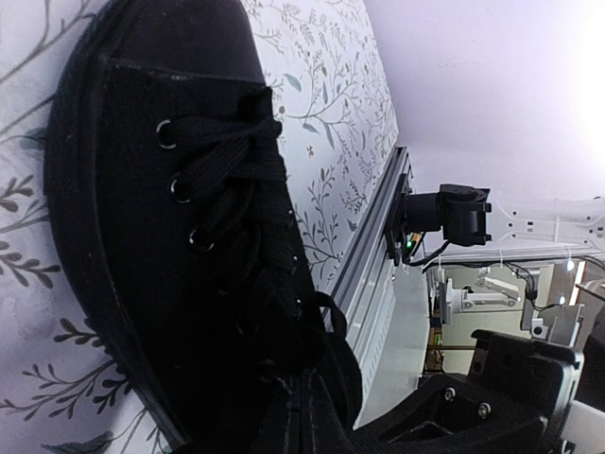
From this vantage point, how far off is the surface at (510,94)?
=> 0.515 m
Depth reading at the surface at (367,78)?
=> 0.425 m
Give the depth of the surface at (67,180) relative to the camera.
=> 0.070 m
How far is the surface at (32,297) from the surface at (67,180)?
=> 0.039 m
